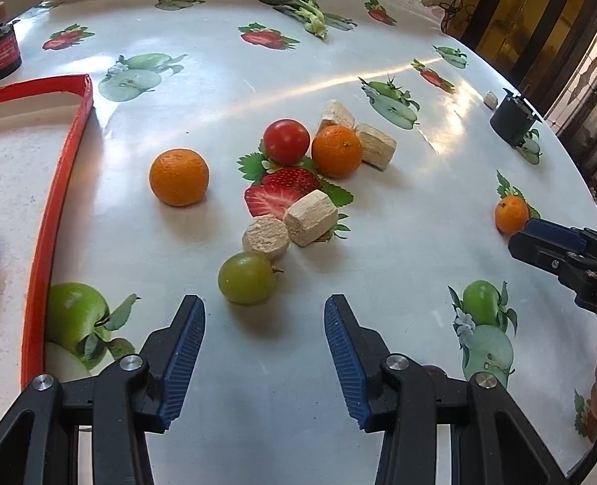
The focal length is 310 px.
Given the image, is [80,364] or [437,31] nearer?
[80,364]

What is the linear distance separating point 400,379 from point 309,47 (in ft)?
1.27

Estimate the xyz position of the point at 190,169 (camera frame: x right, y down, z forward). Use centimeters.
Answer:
(-5.9, -4.0, 16.2)

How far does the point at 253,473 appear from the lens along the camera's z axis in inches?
4.55

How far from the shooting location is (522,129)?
1.128ft

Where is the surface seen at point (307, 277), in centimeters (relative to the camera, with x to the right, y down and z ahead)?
(0.5, 2.0, 17.6)

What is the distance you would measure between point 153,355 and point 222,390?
6.5 centimetres

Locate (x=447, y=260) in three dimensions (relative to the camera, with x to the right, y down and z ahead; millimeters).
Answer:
(111, 15, 213)

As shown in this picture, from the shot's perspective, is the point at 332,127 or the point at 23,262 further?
the point at 332,127

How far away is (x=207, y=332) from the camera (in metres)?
0.14

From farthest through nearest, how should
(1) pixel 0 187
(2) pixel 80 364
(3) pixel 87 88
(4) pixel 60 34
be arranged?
(4) pixel 60 34 → (3) pixel 87 88 → (1) pixel 0 187 → (2) pixel 80 364

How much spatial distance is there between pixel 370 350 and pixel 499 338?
17.1 cm

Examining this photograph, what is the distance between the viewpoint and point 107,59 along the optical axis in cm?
24.1

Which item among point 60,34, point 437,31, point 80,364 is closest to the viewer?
point 80,364

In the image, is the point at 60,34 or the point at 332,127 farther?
the point at 60,34

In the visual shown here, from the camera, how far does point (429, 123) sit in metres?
0.32

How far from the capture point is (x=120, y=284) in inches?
5.64

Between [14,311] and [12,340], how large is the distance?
1.7 centimetres

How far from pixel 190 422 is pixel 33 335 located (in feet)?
0.27

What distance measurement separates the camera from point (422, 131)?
300 mm

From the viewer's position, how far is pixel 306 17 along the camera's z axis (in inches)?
14.85

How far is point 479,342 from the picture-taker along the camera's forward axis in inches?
7.28
